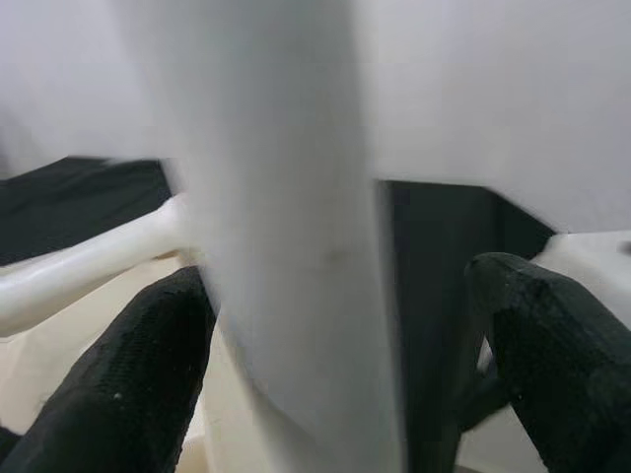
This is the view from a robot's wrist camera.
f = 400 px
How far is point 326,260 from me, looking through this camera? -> The depth is 6.9 cm.
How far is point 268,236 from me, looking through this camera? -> The depth is 6.9 cm.
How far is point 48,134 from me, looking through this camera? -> The depth is 83.4 cm.
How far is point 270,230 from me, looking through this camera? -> The depth is 6.8 cm.
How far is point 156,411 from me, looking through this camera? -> The depth is 6.5 cm.
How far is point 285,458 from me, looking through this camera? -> The depth is 8.4 cm.
